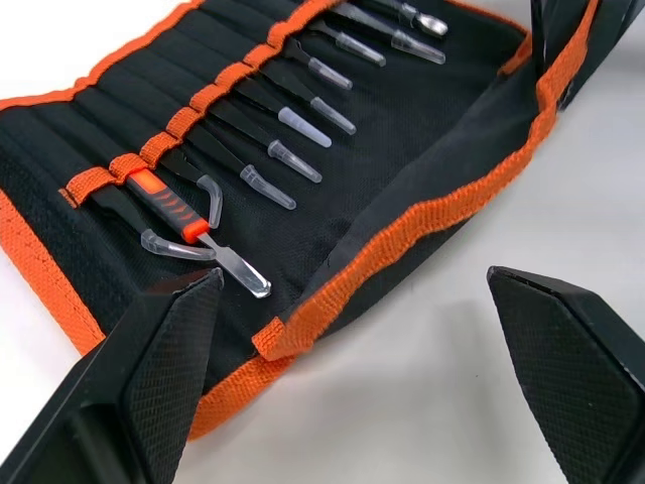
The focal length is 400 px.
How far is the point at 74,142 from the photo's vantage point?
14.9cm

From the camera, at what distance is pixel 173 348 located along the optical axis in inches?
2.76

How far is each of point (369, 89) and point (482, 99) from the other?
0.149 ft

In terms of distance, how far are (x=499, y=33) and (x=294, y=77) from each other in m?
0.092

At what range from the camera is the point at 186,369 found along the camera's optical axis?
0.077 metres

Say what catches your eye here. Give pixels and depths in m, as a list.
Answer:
- tweezers [293, 126]: 0.156 m

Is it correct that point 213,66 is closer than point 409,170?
No

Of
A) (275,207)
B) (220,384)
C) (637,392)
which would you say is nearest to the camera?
(637,392)

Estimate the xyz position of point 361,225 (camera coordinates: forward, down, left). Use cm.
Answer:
(11.8, -0.5, -1.1)

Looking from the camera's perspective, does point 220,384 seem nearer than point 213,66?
Yes

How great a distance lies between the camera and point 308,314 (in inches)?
3.59

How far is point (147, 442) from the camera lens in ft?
0.201

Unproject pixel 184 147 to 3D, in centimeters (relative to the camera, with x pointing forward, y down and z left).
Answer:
(15.5, -3.7, 5.4)

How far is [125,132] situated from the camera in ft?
0.506

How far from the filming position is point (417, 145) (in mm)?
150

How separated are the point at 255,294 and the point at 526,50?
149 millimetres

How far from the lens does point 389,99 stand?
0.537ft

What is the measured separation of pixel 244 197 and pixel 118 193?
0.140ft
